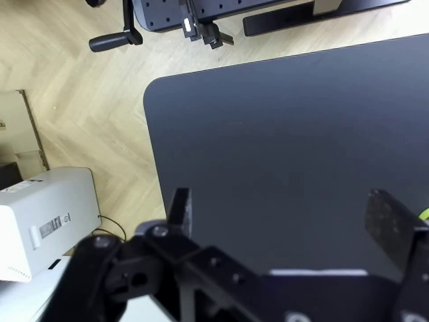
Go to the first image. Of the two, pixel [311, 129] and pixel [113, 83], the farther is pixel [113, 83].
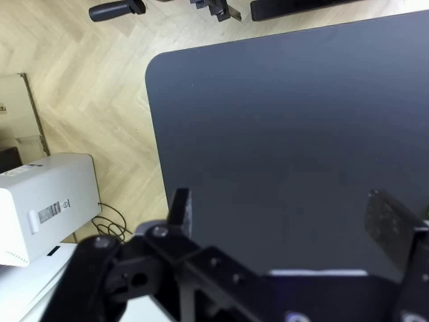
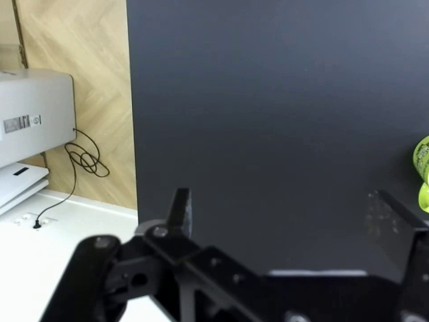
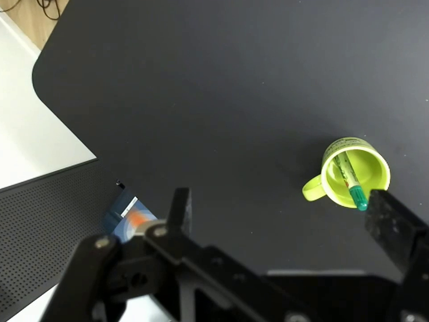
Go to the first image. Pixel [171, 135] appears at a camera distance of 72 centimeters.
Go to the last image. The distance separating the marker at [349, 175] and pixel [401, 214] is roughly 35 centimeters.
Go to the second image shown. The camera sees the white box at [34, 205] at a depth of 133 centimeters.
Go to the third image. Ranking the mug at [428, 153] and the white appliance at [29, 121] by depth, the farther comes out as the white appliance.
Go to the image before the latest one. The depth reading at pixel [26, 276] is 125 centimeters.
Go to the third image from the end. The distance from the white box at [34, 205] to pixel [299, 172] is 113 centimeters.
